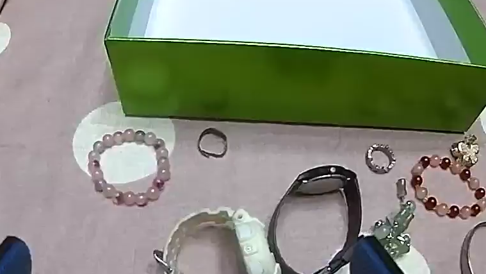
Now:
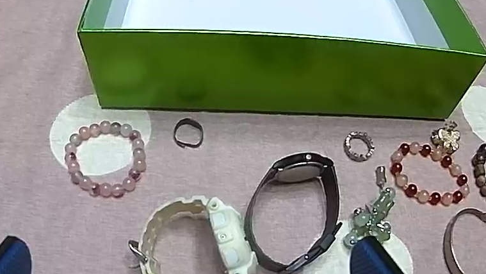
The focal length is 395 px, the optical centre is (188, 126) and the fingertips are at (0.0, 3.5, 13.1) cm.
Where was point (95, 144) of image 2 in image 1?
[119, 152]
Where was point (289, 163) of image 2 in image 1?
[313, 175]
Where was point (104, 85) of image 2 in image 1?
[128, 93]
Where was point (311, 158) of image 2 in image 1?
[335, 171]
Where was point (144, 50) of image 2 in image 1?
[168, 59]
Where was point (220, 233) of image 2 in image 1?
[245, 244]
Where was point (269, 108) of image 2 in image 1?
[293, 119]
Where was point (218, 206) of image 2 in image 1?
[244, 217]
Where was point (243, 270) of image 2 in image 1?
out of view
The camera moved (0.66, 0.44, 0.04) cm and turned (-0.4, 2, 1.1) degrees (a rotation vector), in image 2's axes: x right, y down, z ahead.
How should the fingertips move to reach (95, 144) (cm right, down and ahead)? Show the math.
Same point in image 1: (119, 152)
Lens distortion: small
Without the rotation = (119, 152) rotated by (0.4, -2, -1.1) degrees = (105, 151)
Disparity in x = 105 - 95 = 10 px
Pixels from centre = 105 - 188 = -83 px
Depth = (focal length × move right - pixels from centre × move ahead) / disparity = (395 × 0.66 - (-83) × 0.04) / 10 = (260.7 - (-3.32)) / 10 = 264.02 / 10 = 26.4 cm
Right of the camera ≈ -6.4 cm
Down from the camera ≈ 1.2 cm
From the fingertips = (right, down, depth) - fingertips = (-6.4, 1.2, 26.4) - (0.0, 3.5, 13.1) = (-6.4, -2.3, 13.3) cm
Would the fingertips close on that exact spot? no
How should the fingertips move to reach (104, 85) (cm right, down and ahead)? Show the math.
Same point in image 1: (128, 93)
Lens distortion: small
Without the rotation = (128, 93) rotated by (0.4, -2, -1.1) degrees = (113, 91)
Disparity in x = 113 - 104 = 9 px, too small to triangulate
Depth ≈ 25.7 cm
Right of the camera = (x - centre x) × depth / focal length = (104 - 188) × 25.7 / 395 = -5.5 cm
Down from the camera = (y - centre y) × depth / focal length = (85 - 126) × 25.7 / 395 = -2.7 cm
From the fingertips = (right, down, depth) - fingertips = (-5.5, -2.7, 25.7) - (0.0, 3.5, 13.1) = (-5.5, -6.2, 12.6) cm
Would the fingertips close on that exact spot? no
